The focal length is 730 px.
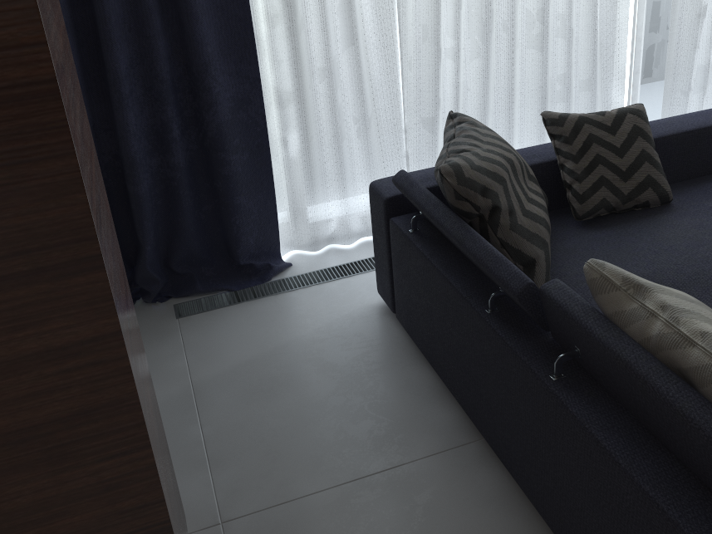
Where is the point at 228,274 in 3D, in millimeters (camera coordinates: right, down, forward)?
(-528, 29, 3068)

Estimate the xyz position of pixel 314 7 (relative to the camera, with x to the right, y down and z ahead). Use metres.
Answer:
(-0.16, -1.00, 2.75)

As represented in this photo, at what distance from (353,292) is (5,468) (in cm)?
177

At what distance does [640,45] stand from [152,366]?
8.51 ft

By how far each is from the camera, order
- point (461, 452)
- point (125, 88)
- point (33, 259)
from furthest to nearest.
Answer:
point (125, 88)
point (461, 452)
point (33, 259)

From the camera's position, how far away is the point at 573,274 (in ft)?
7.43

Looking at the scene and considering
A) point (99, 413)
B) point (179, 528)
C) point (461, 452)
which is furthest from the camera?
point (461, 452)

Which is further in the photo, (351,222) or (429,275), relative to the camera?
(351,222)

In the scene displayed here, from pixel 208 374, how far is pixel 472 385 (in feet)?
3.07

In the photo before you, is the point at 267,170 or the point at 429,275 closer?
the point at 429,275

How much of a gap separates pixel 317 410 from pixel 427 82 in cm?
146

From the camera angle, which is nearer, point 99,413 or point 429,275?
point 99,413

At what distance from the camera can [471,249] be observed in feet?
6.33

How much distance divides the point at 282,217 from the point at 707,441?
6.99ft

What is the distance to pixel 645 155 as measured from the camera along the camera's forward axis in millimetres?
2567

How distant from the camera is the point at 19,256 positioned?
1096 millimetres

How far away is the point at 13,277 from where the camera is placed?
3.63ft

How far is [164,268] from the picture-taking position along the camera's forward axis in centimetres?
300

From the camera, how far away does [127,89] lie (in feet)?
8.39

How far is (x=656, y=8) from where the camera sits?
3429 mm

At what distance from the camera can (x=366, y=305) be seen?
2826 mm

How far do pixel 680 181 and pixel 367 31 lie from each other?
53.9 inches

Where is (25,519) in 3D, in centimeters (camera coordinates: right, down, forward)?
(-57, 43, 131)
